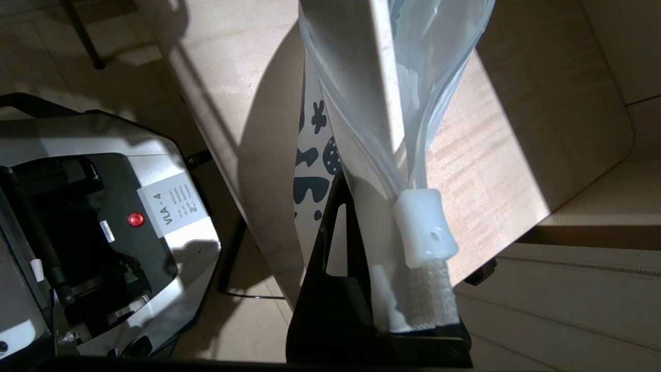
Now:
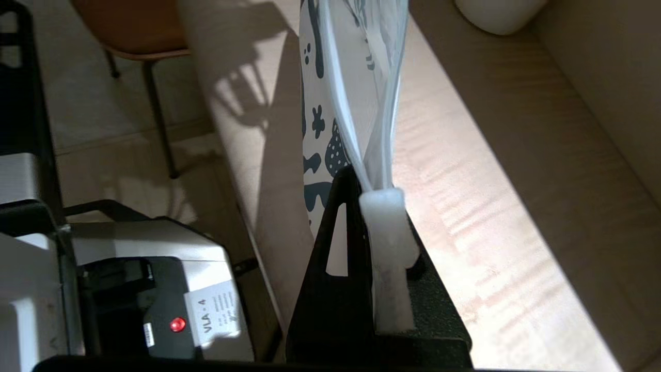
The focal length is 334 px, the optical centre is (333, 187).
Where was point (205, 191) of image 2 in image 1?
[141, 82]
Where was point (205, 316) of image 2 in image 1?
[164, 209]
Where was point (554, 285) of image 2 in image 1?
[501, 138]
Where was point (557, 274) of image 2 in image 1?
[505, 128]
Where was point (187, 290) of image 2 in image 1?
[139, 186]
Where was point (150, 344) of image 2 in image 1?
[110, 240]
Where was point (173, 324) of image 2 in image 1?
[131, 219]
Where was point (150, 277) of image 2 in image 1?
[95, 177]
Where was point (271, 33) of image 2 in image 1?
out of view
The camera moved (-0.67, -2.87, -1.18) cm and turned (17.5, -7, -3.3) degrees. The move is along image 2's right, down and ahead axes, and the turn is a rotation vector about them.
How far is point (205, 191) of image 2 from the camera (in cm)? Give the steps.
In image 1: (141, 82)
Lens distortion: small
Without the rotation = (141, 82) rotated by (-17.5, 7, 3.3) degrees = (203, 182)
Disparity in y = 182 − 191 = -9 px, too small to triangulate
Depth by eye ≈ 99.5 cm
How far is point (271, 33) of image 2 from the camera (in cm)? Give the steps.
In image 1: out of view, so can't triangulate
Depth by eye ≈ 29.3 cm
